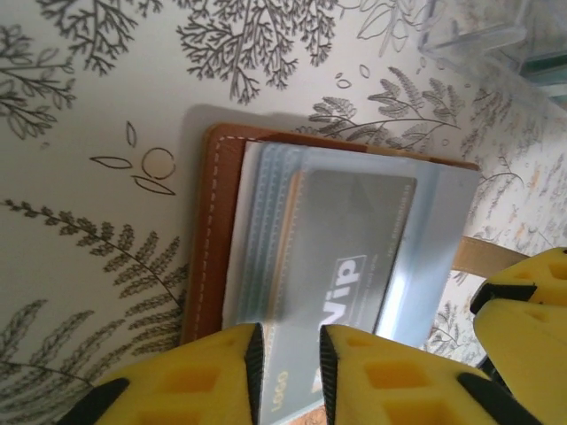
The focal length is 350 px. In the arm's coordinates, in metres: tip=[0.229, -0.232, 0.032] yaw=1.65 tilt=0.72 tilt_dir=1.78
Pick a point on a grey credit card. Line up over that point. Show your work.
Grey credit card: at (349, 216)
Where the gripper would land: (271, 322)
Offset right in the picture ≈ 0.030 m
Offset up in the picture ≈ 0.026 m
Picture right, in the arm's axes = (cos(yaw), sin(yaw)) = (cos(1.65), sin(1.65)) = (-0.079, 0.997)
Picture up, in the arm's axes = (-sin(yaw), cos(yaw)) = (-0.997, -0.079)
Move = offset right · picture right + offset up · picture up = 0.030 · (-0.079, 0.997) + 0.026 · (-0.997, -0.079) = (-0.028, 0.028) m
Goal = tip + move = (0.229, -0.232) + (-0.028, 0.028) = (0.201, -0.204) m
Length of the move = √((-0.028)² + 0.028²) = 0.040 m
Lined up to begin with (within 0.02 m)? 0.040 ≥ 0.02, so no
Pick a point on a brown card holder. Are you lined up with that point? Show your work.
Brown card holder: at (479, 257)
Where the gripper would land: (271, 322)
Offset right in the picture ≈ 0.150 m
Offset up in the picture ≈ -0.032 m, ignoring height (the point only appears above the landing spot because of the viewpoint)
Picture right, in the arm's axes = (cos(yaw), sin(yaw)) = (cos(1.65), sin(1.65)) = (-0.079, 0.997)
Picture up, in the arm's axes = (-sin(yaw), cos(yaw)) = (-0.997, -0.079)
Move = offset right · picture right + offset up · picture up = 0.150 · (-0.079, 0.997) + (-0.032) · (-0.997, -0.079) = (0.020, 0.152) m
Goal = tip + move = (0.229, -0.232) + (0.020, 0.152) = (0.249, -0.080) m
Length of the move = √(0.020² + 0.152²) = 0.153 m
Lined up (within 0.02 m)? 0.153 ≥ 0.02, so no
